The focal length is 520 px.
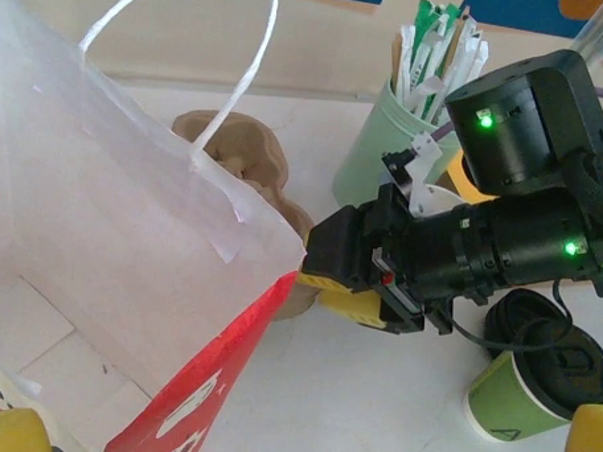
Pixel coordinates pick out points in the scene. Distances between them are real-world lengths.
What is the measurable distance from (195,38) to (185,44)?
14mm

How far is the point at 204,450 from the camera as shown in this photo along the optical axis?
399 millimetres

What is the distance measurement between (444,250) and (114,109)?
20.7 centimetres

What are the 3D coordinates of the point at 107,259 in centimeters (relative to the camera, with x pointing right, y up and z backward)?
(-12.5, -2.2, -33.3)

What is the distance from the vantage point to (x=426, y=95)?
0.476 metres

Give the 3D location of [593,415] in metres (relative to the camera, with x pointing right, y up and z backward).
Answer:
(0.049, -0.032, -0.086)

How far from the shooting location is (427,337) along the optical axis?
537mm

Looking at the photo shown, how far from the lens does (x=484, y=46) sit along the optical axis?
53.3 centimetres

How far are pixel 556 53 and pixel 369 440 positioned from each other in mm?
335

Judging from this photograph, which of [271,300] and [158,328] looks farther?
[158,328]

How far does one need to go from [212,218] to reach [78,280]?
18.2cm

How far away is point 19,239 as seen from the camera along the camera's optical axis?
1.319 feet

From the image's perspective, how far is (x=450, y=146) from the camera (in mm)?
524

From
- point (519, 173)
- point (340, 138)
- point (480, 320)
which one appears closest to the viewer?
point (519, 173)

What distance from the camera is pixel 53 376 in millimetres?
398

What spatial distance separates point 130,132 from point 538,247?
228 millimetres

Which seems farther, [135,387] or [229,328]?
[135,387]

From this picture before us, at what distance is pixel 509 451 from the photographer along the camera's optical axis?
484 mm

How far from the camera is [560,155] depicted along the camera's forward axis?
0.276m

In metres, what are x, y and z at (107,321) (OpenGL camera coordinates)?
(-0.144, -0.071, -0.381)

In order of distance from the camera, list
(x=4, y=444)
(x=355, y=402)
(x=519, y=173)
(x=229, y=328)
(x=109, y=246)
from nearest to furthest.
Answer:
1. (x=4, y=444)
2. (x=229, y=328)
3. (x=519, y=173)
4. (x=109, y=246)
5. (x=355, y=402)

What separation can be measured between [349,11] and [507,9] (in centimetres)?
25.2

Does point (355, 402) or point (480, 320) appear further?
point (480, 320)
